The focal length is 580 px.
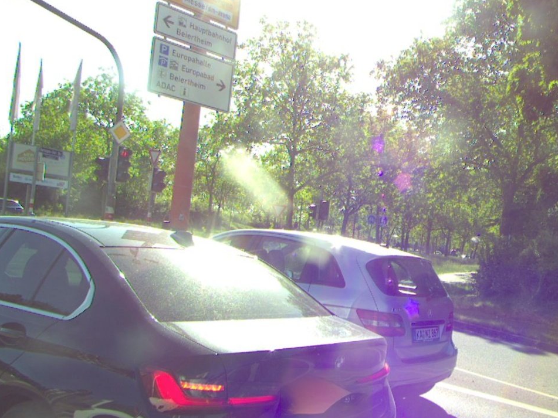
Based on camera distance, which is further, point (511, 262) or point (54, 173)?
point (54, 173)

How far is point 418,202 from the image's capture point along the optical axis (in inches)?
1321

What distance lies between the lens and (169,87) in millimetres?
13579

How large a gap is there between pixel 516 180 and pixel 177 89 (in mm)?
25550

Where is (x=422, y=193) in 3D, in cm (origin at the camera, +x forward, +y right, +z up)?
(2981, 757, 82)

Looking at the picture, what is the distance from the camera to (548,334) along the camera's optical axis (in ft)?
38.4

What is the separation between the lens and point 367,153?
34.1 metres

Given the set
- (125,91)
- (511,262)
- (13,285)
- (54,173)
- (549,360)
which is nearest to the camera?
(13,285)

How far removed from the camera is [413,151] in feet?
96.5

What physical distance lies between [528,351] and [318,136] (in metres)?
25.0

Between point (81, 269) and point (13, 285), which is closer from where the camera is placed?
point (81, 269)

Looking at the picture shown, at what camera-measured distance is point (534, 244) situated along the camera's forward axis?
18513mm

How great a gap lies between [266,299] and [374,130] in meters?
32.4

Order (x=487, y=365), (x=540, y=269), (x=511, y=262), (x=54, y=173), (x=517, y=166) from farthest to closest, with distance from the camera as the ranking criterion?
1. (x=54, y=173)
2. (x=517, y=166)
3. (x=511, y=262)
4. (x=540, y=269)
5. (x=487, y=365)

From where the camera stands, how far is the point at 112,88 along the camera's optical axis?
4327cm

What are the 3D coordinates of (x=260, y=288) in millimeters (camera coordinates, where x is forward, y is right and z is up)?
(3310, -97, -433)

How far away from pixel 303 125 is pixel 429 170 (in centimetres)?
1191

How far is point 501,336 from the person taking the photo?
1197 centimetres

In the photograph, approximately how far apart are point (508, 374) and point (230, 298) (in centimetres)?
641

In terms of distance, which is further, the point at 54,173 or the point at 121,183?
the point at 54,173

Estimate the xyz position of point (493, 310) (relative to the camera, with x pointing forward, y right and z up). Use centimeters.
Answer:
(1479, 575, -262)

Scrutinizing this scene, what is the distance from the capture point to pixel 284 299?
332cm

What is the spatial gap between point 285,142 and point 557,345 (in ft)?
82.5
